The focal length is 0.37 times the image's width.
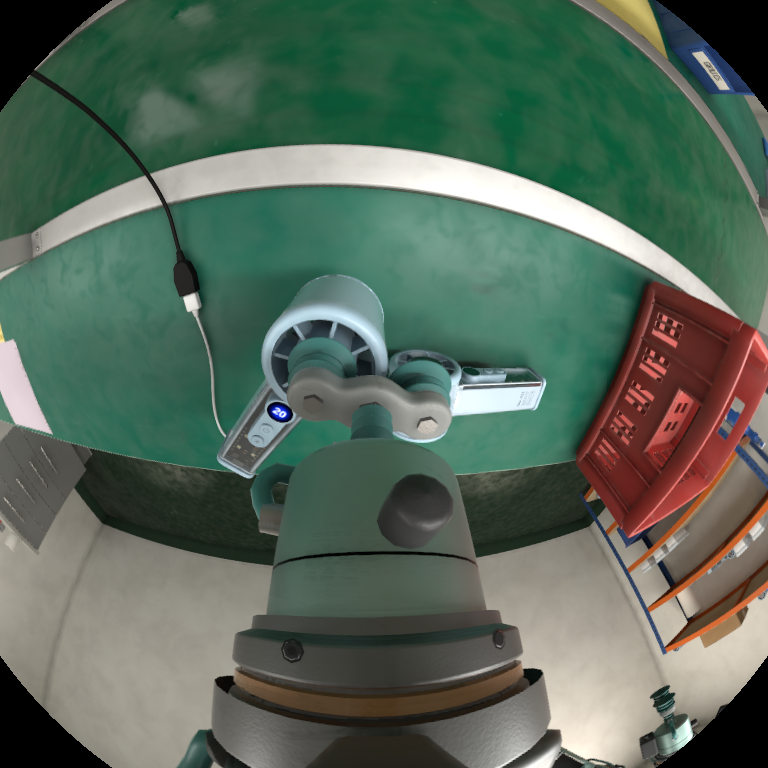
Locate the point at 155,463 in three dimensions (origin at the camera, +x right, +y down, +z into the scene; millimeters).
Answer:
(-1385, 482, 1281)

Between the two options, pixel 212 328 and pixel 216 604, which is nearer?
pixel 212 328

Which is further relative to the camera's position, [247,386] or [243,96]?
[247,386]

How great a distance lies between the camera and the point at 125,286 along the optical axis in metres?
0.192

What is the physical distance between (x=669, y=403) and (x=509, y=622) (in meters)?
2.152

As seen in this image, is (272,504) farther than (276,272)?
No

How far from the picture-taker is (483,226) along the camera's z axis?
0.685ft

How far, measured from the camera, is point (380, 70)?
0.419 feet

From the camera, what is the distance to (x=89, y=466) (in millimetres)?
1275

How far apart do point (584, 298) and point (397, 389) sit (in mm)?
271

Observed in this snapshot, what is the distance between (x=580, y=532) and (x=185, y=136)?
3283 millimetres

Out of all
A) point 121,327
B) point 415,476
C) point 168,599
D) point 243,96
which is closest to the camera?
point 415,476

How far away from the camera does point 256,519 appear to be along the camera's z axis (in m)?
1.576

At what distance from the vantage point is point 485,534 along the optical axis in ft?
6.361

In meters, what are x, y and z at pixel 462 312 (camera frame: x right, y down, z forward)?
(0.072, -0.066, 0.248)

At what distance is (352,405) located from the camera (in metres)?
0.111

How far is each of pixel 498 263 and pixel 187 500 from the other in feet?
6.801

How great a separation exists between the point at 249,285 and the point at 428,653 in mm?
257

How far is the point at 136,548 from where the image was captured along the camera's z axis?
1.462m

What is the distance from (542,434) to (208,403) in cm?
41.9

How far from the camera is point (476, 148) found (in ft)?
0.558

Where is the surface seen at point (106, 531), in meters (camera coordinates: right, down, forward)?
(-2.572, 1.367, 1.453)

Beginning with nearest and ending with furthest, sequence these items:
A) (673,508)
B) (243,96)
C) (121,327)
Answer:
(243,96), (121,327), (673,508)
